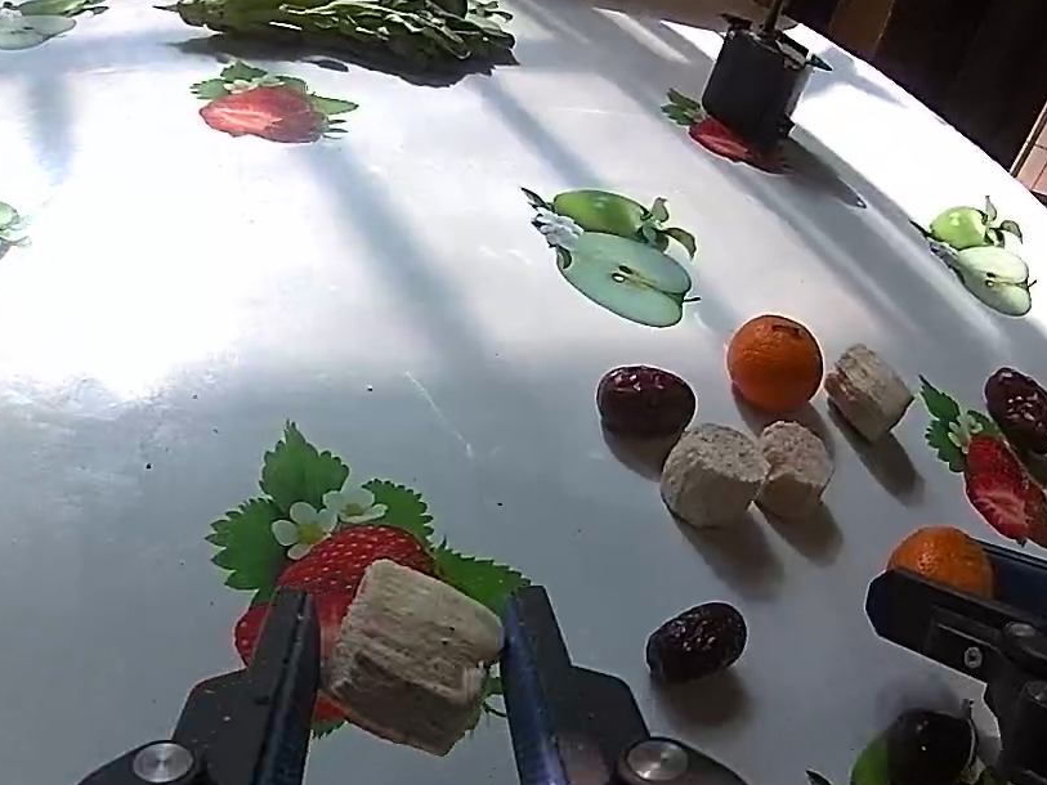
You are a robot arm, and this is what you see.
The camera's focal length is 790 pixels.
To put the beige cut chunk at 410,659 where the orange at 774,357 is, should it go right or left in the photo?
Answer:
Right
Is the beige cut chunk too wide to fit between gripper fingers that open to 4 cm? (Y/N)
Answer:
N
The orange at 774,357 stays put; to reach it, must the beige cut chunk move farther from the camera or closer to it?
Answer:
Farther
